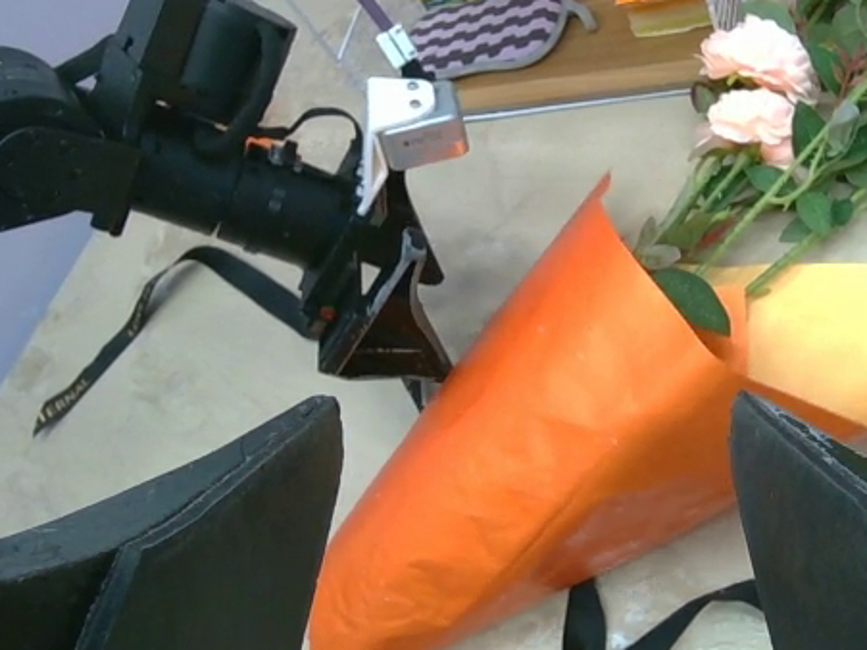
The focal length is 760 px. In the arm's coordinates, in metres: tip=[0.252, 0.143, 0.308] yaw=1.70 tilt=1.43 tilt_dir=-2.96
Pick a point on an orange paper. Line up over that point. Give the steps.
Orange paper: at (569, 450)
Spot straight below the gripper: (765, 628)
Gap right in the picture ≈ -0.054 m
Gap up in the picture ≈ 0.056 m
Picture right, in the arm's axes = (cos(yaw), sin(yaw)) = (cos(1.70), sin(1.70)) = (-0.129, 0.992)
Picture up, in the arm's axes = (-sin(yaw), cos(yaw)) = (-0.992, -0.129)
Move = gap right × picture right + gap up × picture up = -0.054 × (-0.129, 0.992) + 0.056 × (-0.992, -0.129) = (-0.049, -0.061) m
New position = tip + move = (0.252, 0.143) + (-0.049, -0.061) = (0.203, 0.082) m
Length of the move = √((-0.049)² + (-0.061)²) = 0.078 m
Lined up already (within 0.02 m)? 0.078 ≥ 0.02, so no
